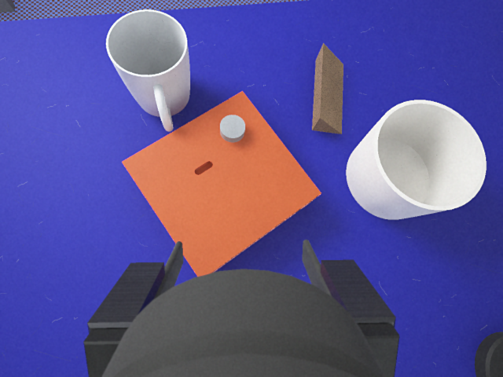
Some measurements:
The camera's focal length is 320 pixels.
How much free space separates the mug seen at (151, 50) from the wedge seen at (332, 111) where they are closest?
17.6 cm.
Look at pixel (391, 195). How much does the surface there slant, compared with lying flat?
88°.
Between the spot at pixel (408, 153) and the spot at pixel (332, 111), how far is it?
12.6 cm.
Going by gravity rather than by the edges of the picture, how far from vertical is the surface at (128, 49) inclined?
3°.
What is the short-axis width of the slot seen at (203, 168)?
0.9 cm.
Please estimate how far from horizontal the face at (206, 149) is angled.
0°.
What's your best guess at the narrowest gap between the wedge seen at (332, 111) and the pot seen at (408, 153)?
2.9 cm.
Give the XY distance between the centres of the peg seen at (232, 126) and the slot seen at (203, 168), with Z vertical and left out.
5.9 cm.
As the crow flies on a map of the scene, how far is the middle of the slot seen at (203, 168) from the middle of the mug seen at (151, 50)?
14.3 cm.
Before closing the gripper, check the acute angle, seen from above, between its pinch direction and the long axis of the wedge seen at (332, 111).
83°.
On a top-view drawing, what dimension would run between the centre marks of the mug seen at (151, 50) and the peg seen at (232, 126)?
12.5 cm.
